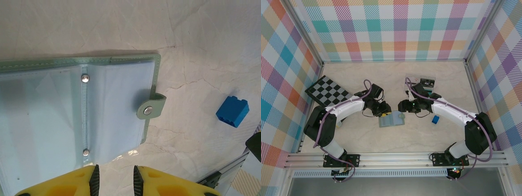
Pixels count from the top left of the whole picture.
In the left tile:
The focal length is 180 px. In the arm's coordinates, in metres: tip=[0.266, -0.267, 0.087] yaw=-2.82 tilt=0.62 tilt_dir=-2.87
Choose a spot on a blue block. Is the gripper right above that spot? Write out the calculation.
Blue block: at (233, 111)
Spot straight below the gripper: (70, 124)
Offset right in the image ≈ 0.268 m
Offset up in the image ≈ -0.069 m, ignoring height (the point only appears above the landing spot because of the viewpoint)
Image right, in the arm's axes = (cos(yaw), sin(yaw)) = (cos(-2.82), sin(-2.82)) = (-0.949, -0.316)
Image up, in the arm's axes = (-sin(yaw), cos(yaw)) = (0.316, -0.949)
Move = offset right * image right + offset up * image up = 0.268 * (-0.949, -0.316) + (-0.069) * (0.316, -0.949) = (-0.276, -0.019) m
Goal = tip + move = (0.266, -0.267) + (-0.276, -0.019) = (-0.010, -0.286) m
Distance to move = sqrt((-0.276)^2 + (-0.019)^2) = 0.277 m
Lined up (within 0.02 m)? 0.277 >= 0.02, so no
